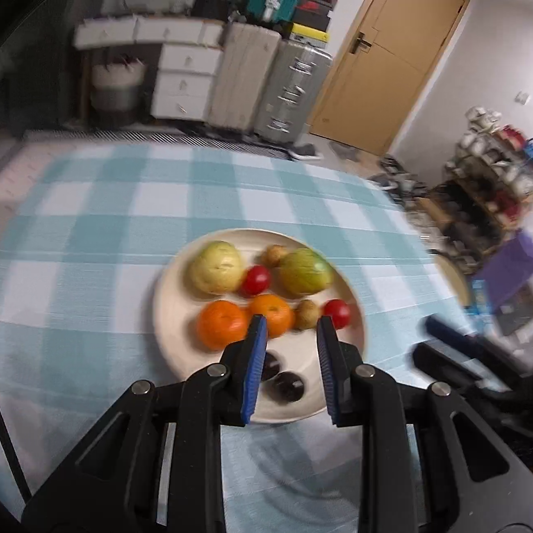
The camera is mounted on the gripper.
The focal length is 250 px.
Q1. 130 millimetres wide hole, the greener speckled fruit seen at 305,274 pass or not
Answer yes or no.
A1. Yes.

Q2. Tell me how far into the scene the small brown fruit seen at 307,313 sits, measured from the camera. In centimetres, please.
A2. 25.3 centimetres.

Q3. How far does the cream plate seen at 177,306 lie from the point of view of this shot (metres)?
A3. 0.228 metres.

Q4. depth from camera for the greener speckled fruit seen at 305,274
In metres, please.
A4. 0.267 metres.

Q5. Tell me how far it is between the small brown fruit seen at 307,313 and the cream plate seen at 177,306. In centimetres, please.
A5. 13.2 centimetres.

